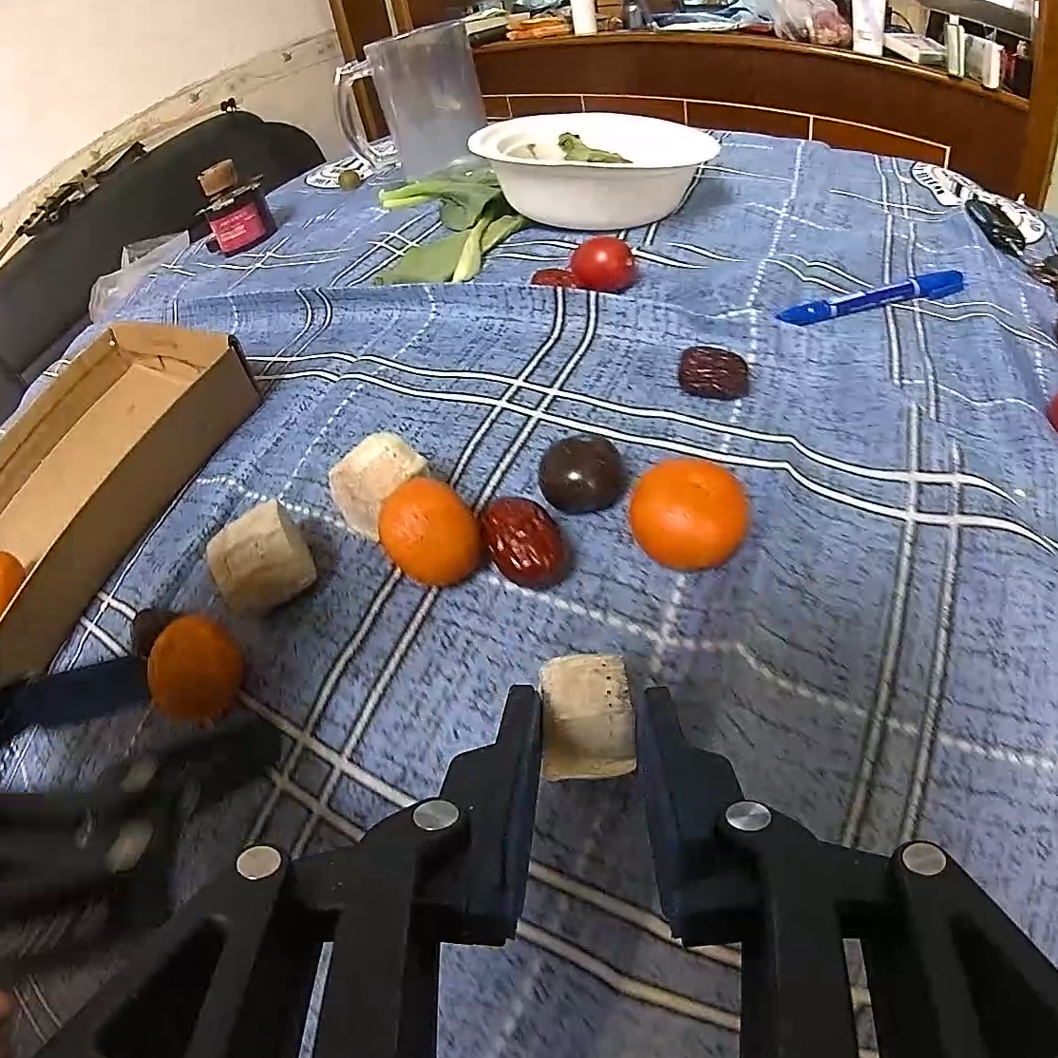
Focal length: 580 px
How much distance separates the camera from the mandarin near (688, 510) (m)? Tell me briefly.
The mandarin near (688, 510) appears at a camera distance of 0.157 m.
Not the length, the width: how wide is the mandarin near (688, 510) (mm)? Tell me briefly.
The mandarin near (688, 510) is approximately 34 mm in width.
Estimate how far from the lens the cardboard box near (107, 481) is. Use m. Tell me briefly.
The camera sees the cardboard box near (107, 481) at a depth of 0.183 m.
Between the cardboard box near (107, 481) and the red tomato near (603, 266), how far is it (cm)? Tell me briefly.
Straight-line distance, the red tomato near (603, 266) to the cardboard box near (107, 481): 24.5 cm.
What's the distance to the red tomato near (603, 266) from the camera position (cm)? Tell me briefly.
From the viewpoint of this photo, the red tomato near (603, 266) is 25.5 cm away.
